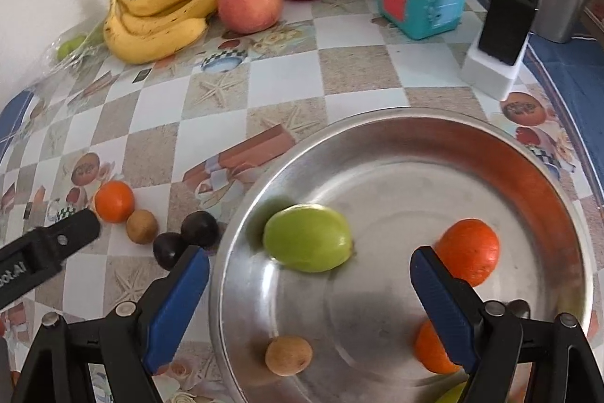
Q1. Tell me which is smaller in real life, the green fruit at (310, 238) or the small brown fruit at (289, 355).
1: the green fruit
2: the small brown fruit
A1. 2

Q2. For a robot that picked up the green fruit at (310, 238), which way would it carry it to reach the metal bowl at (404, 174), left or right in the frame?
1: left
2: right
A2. 2

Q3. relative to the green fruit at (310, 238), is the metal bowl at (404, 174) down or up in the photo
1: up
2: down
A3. 1

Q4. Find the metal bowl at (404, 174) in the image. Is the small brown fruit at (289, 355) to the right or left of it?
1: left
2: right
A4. 1

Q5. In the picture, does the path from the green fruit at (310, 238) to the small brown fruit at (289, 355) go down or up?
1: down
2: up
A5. 1

